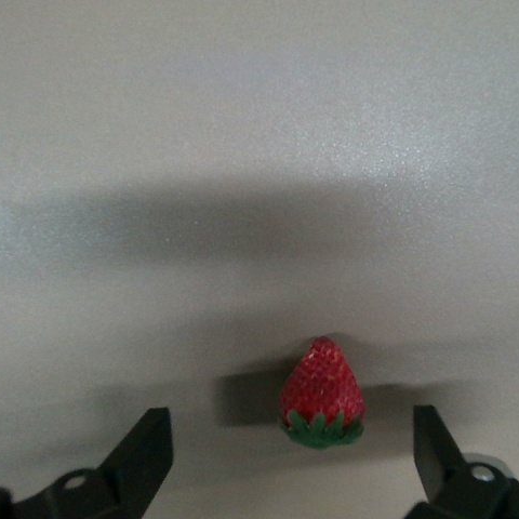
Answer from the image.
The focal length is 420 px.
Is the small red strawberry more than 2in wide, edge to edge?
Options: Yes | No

No

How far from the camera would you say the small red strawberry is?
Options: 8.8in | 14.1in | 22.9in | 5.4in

5.4in

